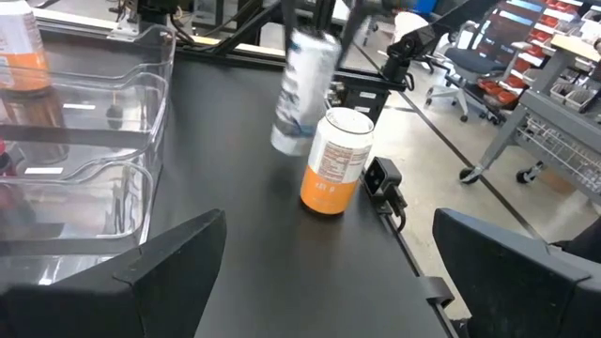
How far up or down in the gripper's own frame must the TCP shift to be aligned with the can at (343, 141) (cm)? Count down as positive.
2.3

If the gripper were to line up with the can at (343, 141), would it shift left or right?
right

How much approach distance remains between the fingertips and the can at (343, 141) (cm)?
21.3

